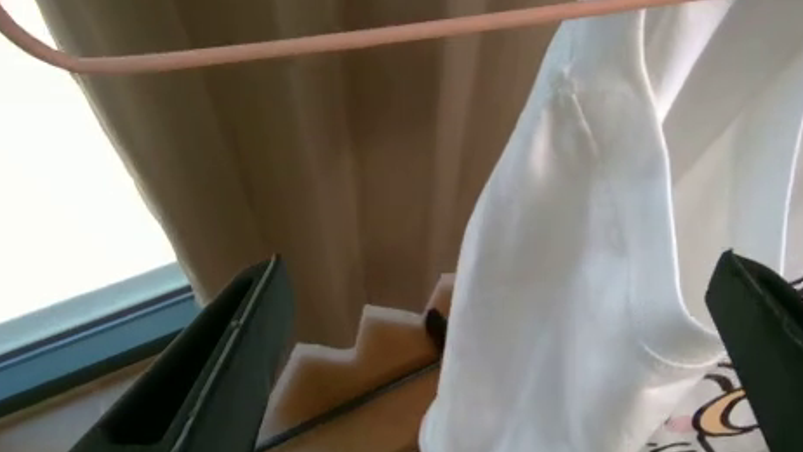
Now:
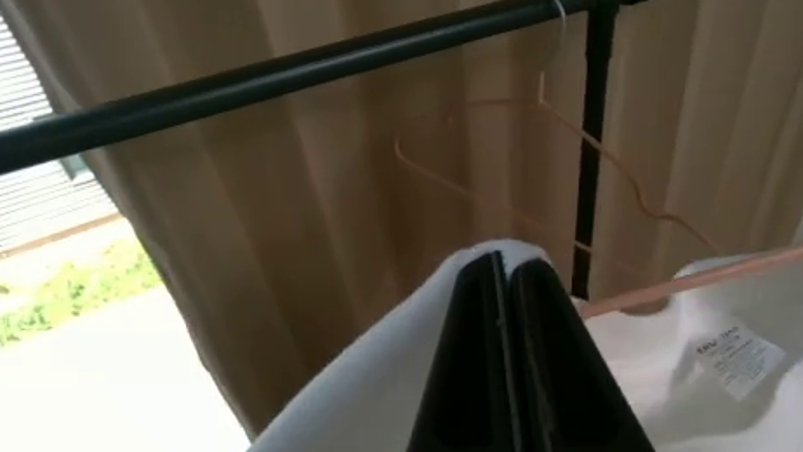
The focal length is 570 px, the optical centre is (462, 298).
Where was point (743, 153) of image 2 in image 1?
out of view
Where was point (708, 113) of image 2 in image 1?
out of view
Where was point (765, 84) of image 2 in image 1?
out of view
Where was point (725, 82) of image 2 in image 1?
out of view
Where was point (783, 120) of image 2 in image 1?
out of view
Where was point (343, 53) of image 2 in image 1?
out of view
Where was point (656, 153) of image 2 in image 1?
out of view
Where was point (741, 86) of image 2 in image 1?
out of view
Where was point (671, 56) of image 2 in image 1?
out of view
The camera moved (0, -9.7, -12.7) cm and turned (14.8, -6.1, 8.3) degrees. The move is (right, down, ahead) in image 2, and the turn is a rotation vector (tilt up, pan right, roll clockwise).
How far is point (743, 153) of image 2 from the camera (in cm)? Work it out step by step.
Same point in image 1: out of view, so can't triangulate
Depth ≈ 84.1 cm
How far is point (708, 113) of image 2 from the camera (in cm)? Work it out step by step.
Same point in image 1: out of view, so can't triangulate
Depth ≈ 74.5 cm
